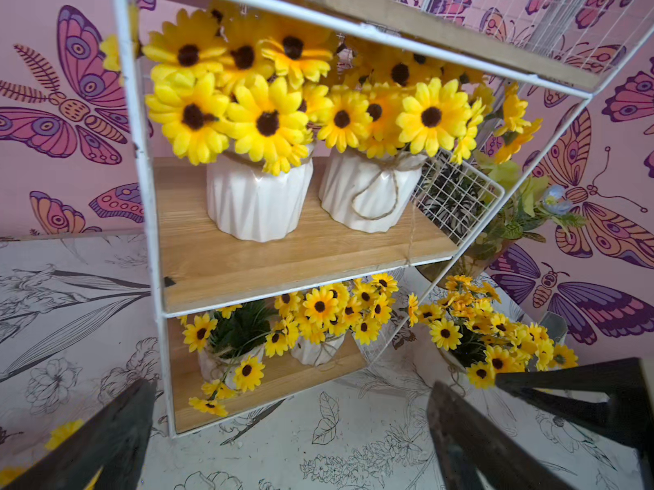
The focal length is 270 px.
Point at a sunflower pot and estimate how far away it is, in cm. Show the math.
Location: (368, 188)
Opposite edges: (320, 185), (411, 194)
Size in the image = √((411 - 320)² + (194 - 185)²) = 91 px
Real size ≈ 8.9 cm
Depth = focal length · real size / size in the image = 270 · 8.9 / 91 = 26.4 cm
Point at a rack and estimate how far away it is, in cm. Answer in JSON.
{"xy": [193, 272], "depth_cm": 20.5}
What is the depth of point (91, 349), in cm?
38.4
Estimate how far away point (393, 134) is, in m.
0.19
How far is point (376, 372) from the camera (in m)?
0.46
